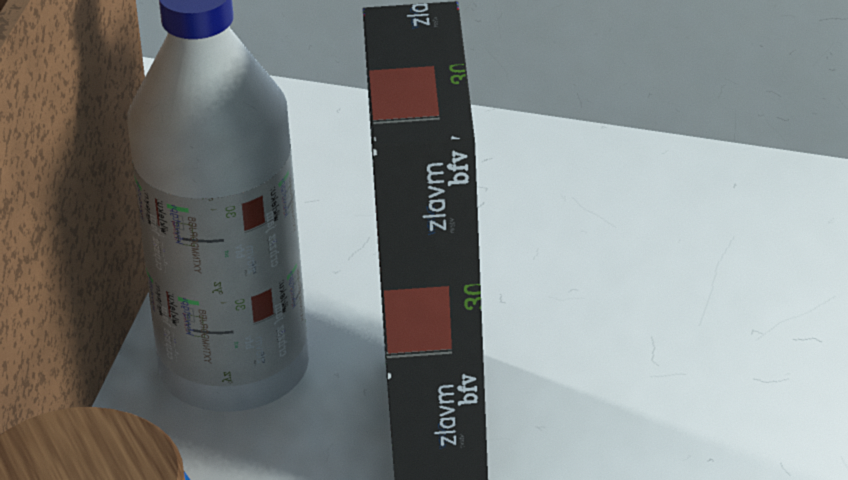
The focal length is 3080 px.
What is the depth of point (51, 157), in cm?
127.8
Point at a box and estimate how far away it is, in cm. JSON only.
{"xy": [427, 239], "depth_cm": 122.5}
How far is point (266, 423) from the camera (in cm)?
135.7
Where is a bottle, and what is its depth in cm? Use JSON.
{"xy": [218, 215], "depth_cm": 129.5}
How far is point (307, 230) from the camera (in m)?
1.46
